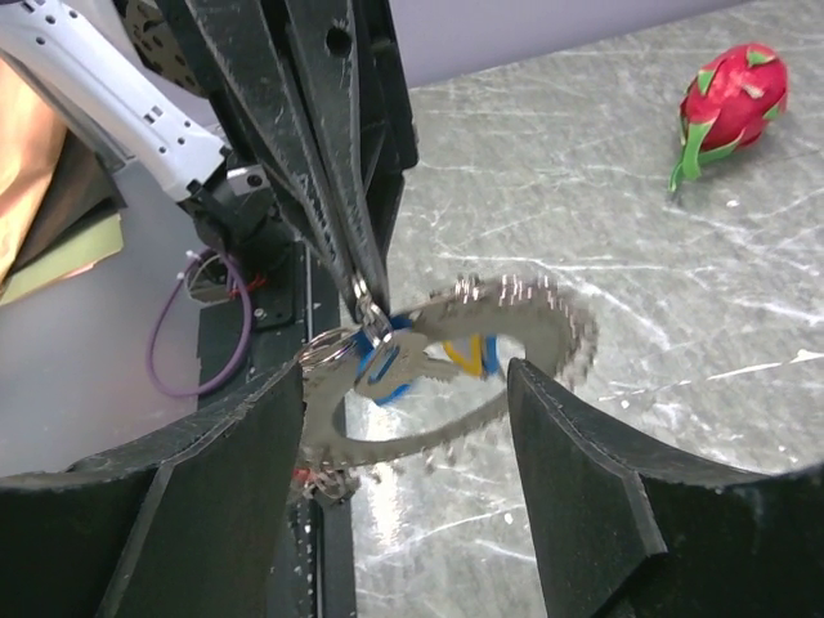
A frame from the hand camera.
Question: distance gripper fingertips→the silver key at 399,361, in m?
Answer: 0.024 meters

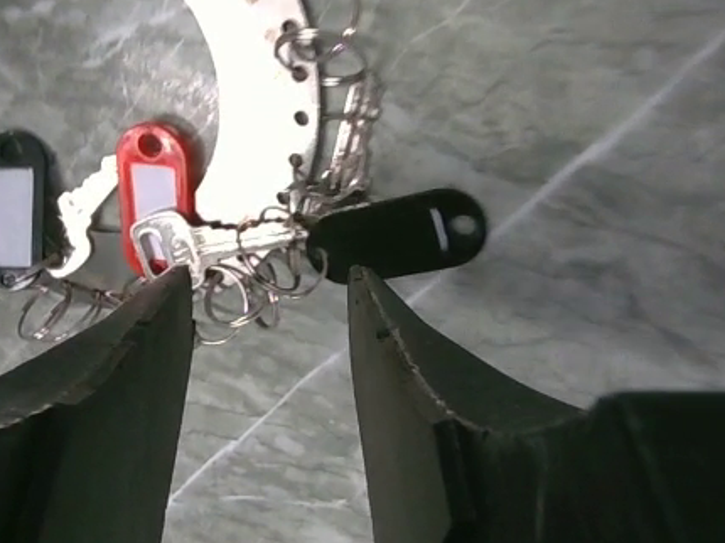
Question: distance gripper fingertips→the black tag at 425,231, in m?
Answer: 0.047 meters

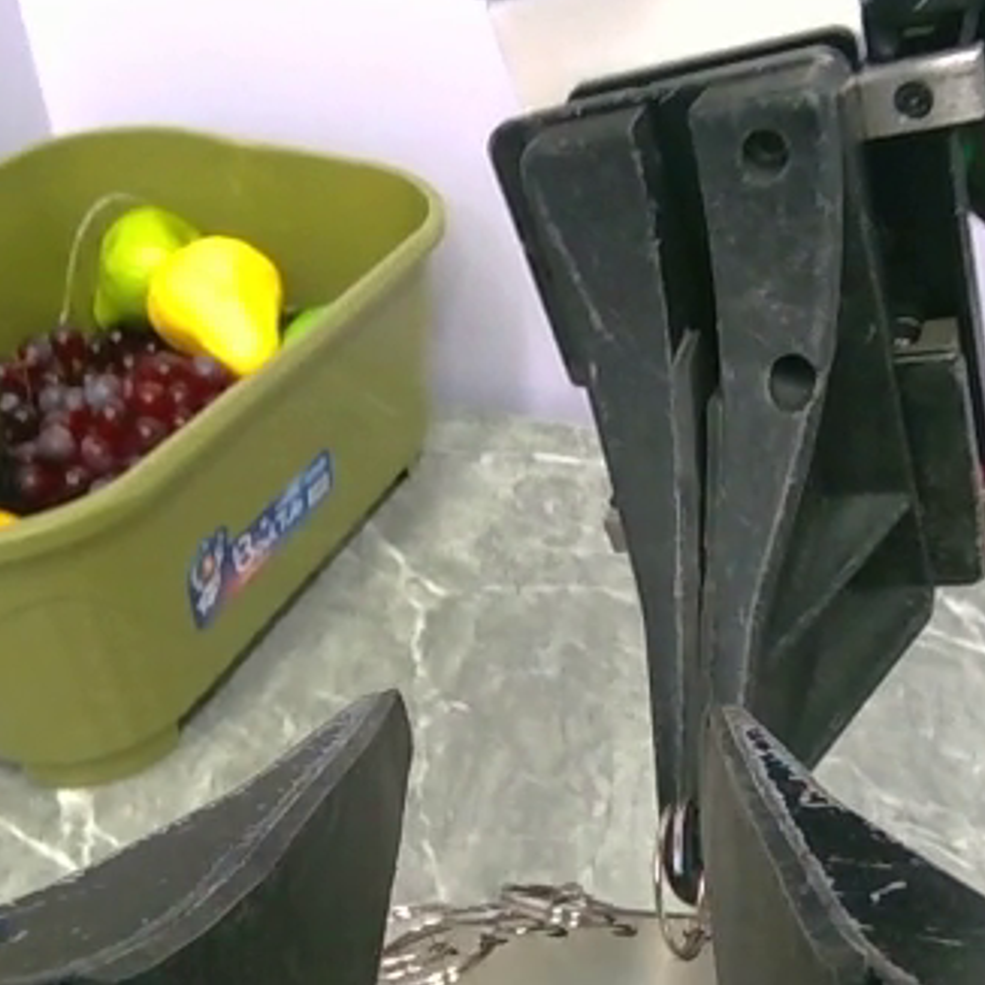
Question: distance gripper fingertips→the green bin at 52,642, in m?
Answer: 0.392 meters

